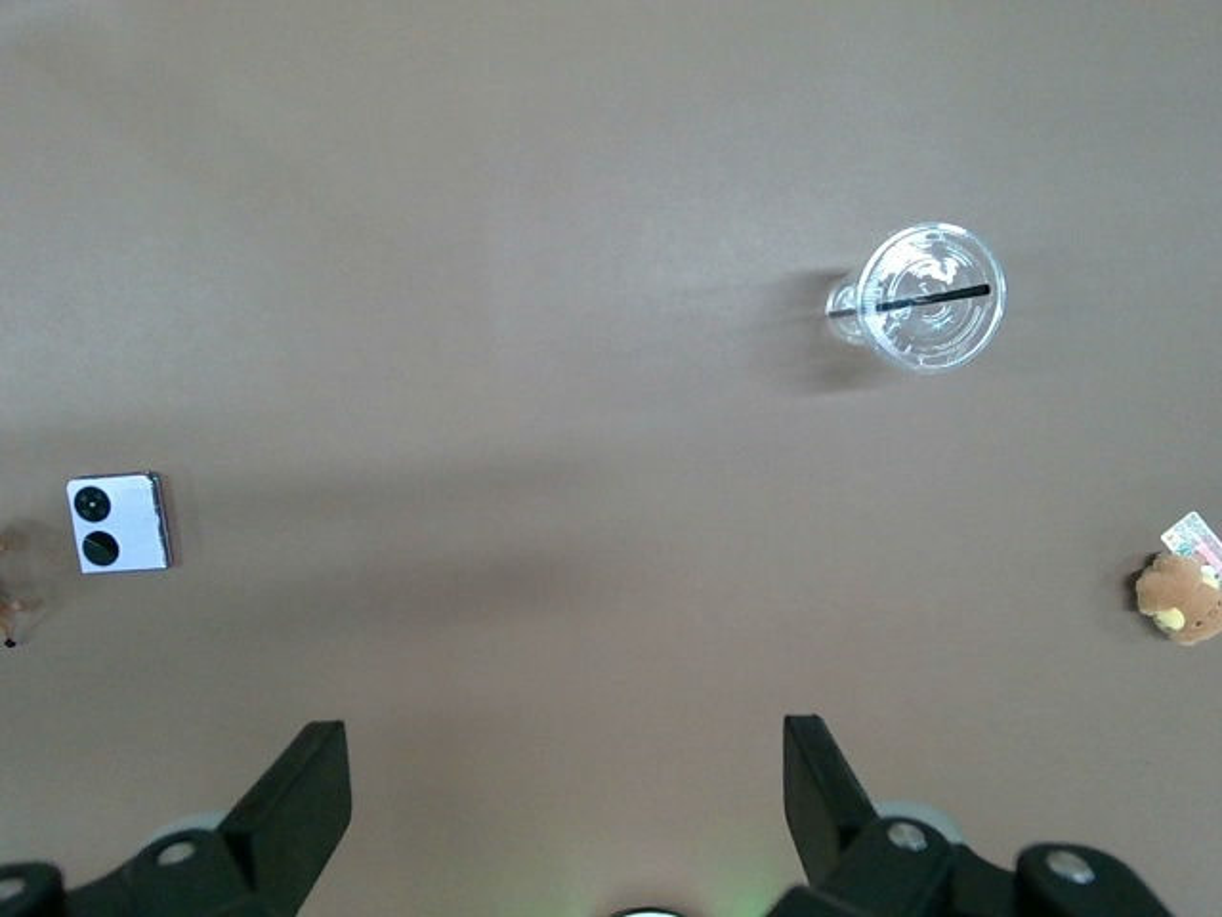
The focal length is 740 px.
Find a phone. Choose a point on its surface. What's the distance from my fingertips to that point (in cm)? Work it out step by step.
Where the fingertips would meet: at (567, 730), depth ≈ 16.4 cm
Phone: at (121, 522), depth ≈ 63.5 cm
Ahead = object depth - fingertip depth = 63.5 - 16.4 = 47.1 cm
Right of the fingertips ≈ -41.8 cm
Down from the fingertips ≈ -0.7 cm
Straight-line distance = √(ahead² + right² + down²) = √(47.1² + (-41.8)² + (-0.7)²) = 63.0 cm
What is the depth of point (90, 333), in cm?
62.8
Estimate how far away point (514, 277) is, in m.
0.62
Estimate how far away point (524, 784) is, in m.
0.69
